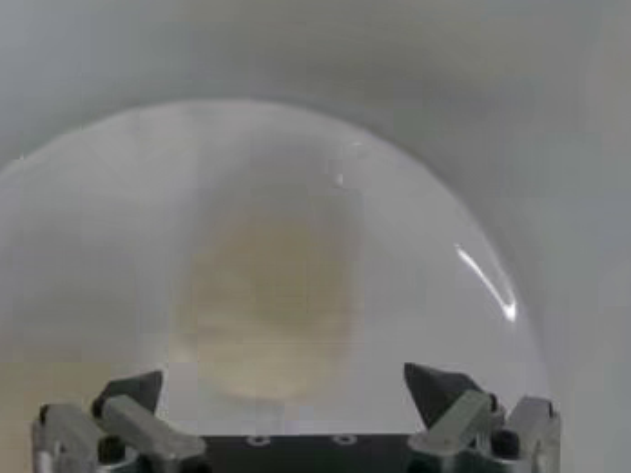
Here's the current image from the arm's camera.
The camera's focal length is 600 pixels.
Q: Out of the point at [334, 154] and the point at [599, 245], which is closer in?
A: the point at [334, 154]
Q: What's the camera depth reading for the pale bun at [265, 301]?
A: about 273 mm
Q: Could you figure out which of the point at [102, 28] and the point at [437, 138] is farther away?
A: the point at [437, 138]
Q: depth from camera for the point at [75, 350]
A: about 246 mm
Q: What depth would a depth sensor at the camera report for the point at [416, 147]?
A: about 305 mm
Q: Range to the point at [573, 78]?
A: about 336 mm
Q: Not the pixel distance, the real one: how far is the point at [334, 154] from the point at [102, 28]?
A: about 117 mm
